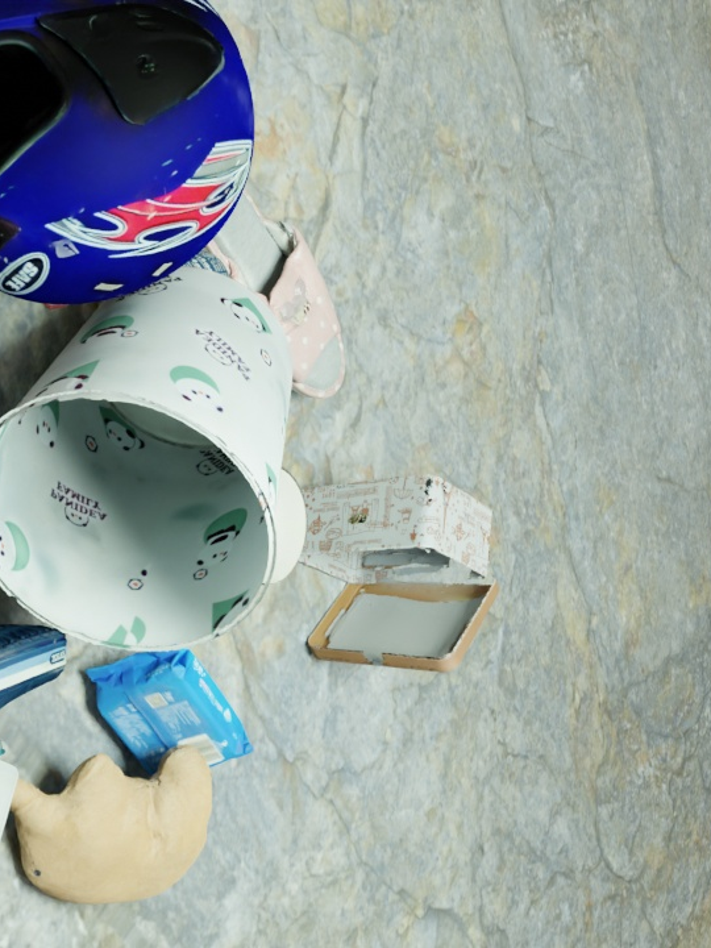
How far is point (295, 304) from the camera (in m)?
1.18
